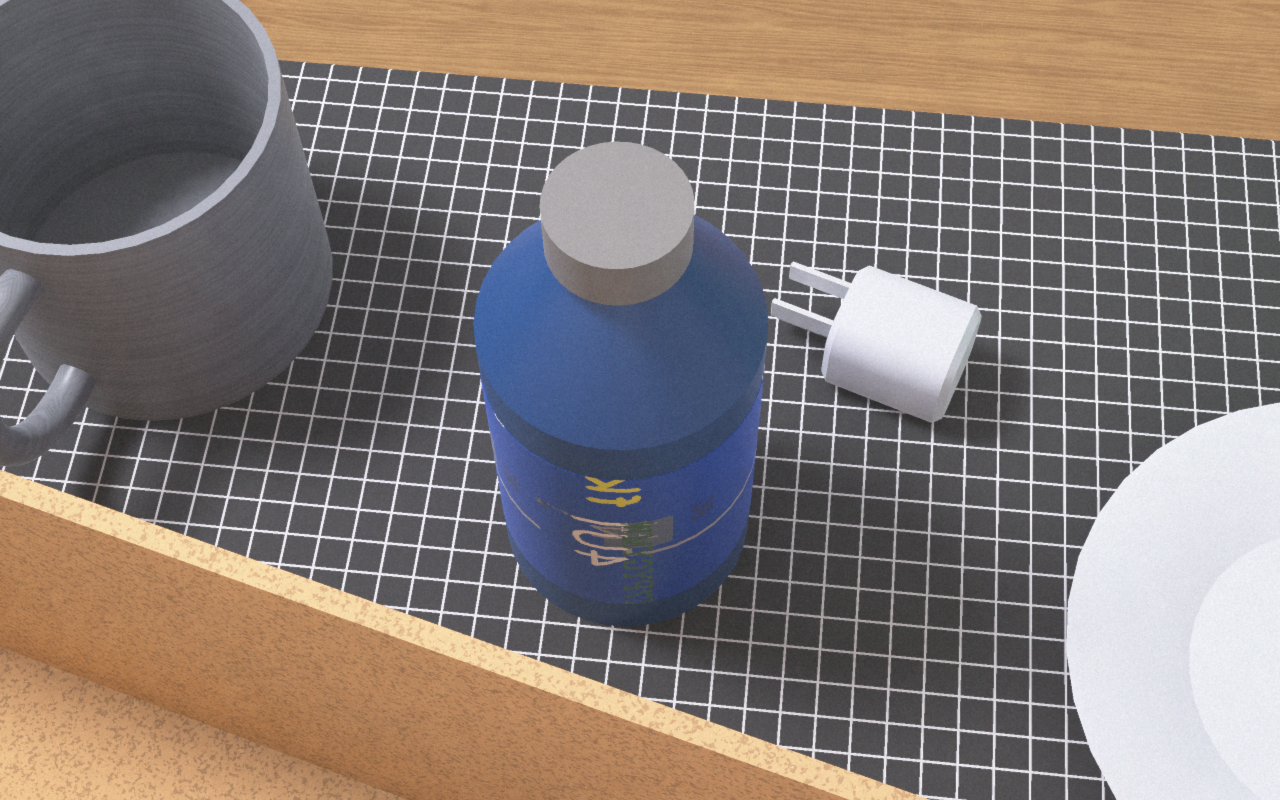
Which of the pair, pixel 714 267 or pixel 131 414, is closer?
pixel 714 267

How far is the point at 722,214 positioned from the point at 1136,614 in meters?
0.162

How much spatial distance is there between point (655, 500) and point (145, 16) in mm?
197

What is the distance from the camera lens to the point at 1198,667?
1.459ft

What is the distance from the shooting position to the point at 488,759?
0.374m

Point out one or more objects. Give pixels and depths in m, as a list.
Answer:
- charger (889,338): 0.463 m

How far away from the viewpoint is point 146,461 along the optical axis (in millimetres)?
479

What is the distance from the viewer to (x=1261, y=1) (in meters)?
1.558

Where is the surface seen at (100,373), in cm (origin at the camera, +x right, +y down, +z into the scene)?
(-13.9, -0.7, 46.4)

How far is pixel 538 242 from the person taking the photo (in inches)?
14.59

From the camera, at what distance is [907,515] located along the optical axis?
1.541 ft

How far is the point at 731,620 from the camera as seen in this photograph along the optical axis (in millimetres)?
456

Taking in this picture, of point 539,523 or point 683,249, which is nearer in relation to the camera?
point 683,249

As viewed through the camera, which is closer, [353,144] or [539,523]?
[539,523]

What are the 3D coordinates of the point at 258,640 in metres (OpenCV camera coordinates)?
(-0.076, 0.048, 0.361)

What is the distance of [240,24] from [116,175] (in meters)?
0.088

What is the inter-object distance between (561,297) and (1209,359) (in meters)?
0.216

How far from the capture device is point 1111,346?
1.621 ft
